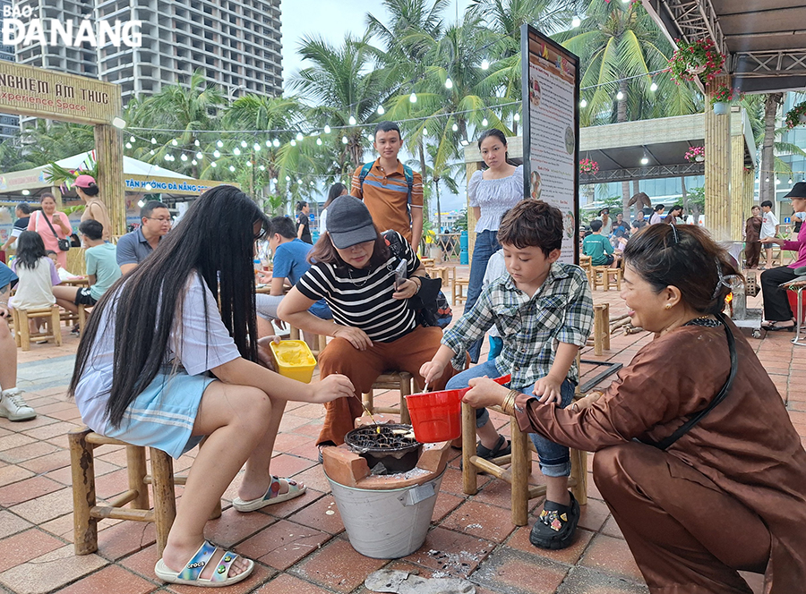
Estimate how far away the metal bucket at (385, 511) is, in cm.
190.8
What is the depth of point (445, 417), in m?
1.925
